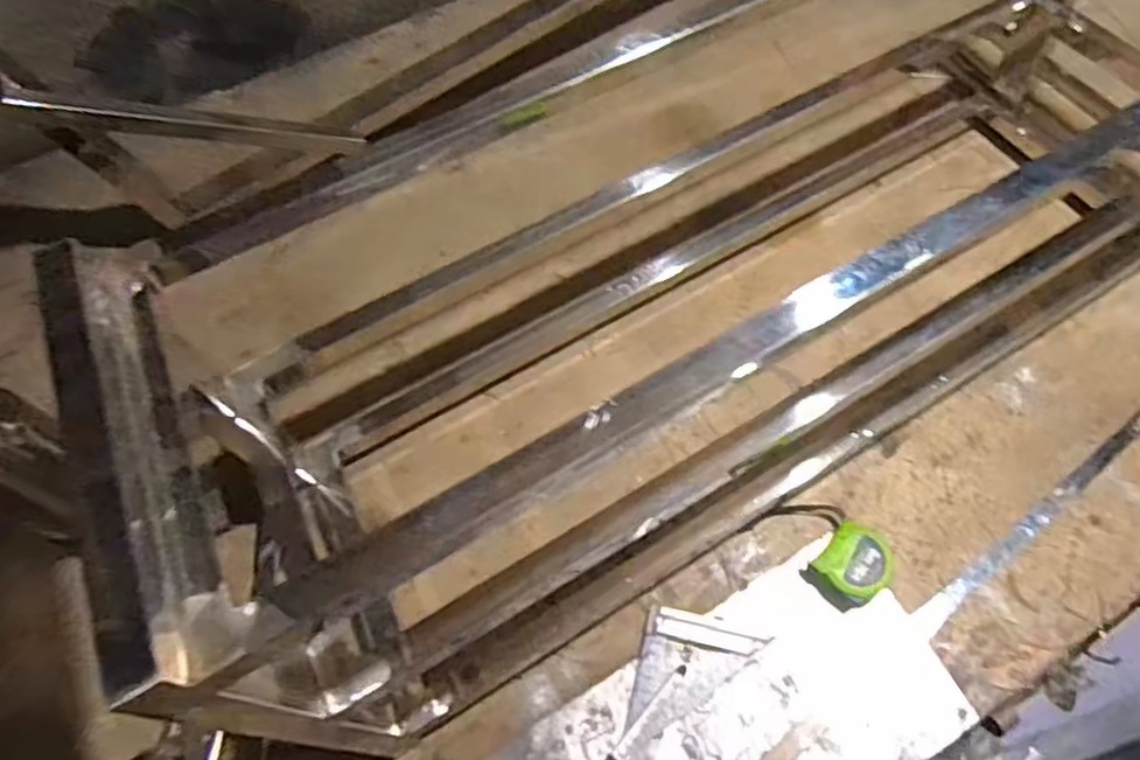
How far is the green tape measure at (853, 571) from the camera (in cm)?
72.2
